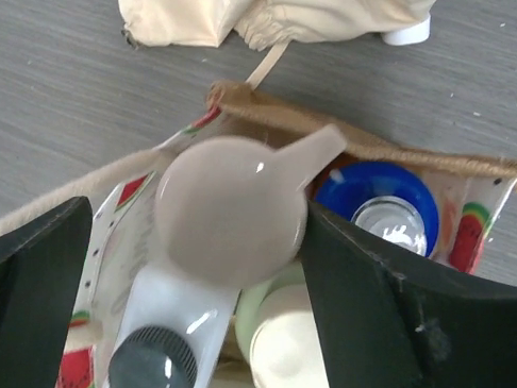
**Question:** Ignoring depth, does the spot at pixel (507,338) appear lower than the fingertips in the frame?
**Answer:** yes

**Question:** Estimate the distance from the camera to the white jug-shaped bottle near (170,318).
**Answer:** about 18.0 centimeters

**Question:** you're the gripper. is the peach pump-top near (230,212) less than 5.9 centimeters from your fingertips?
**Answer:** yes

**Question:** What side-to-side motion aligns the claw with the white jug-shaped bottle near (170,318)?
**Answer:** left: 0.9 centimeters

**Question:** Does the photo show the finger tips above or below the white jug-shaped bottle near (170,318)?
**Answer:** above

